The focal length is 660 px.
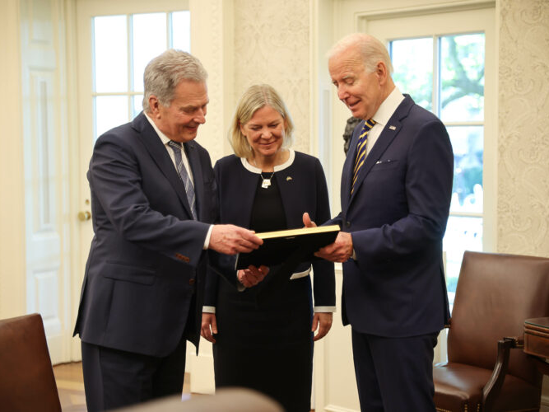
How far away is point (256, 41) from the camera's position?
424 cm

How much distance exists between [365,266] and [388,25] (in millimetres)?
2282

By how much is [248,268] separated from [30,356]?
75cm

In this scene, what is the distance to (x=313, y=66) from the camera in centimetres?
401

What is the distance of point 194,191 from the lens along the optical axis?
87.6 inches

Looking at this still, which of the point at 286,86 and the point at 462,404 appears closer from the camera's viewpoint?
the point at 462,404

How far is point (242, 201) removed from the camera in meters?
2.52

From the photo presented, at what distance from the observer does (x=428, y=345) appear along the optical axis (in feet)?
7.05

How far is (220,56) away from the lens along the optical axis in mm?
4219

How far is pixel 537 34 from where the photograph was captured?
3.33 metres

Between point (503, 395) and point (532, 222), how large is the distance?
93cm

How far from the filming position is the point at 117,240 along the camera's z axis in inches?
80.2

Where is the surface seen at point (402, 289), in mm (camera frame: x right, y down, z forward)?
(411, 269, 2139)

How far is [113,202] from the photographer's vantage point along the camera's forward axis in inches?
77.7

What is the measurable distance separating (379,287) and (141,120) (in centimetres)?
94

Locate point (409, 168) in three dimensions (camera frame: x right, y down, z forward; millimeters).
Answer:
(423, -117, 2081)

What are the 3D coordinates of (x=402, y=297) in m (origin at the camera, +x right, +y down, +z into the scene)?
(0.41, 0.29, 2.13)

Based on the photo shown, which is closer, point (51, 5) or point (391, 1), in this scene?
point (391, 1)

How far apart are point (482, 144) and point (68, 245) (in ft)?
10.3

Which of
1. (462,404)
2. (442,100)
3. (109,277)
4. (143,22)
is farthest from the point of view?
(143,22)

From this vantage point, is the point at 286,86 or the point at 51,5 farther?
the point at 51,5

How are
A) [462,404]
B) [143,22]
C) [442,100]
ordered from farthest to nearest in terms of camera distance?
[143,22]
[442,100]
[462,404]

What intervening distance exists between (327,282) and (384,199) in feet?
2.03
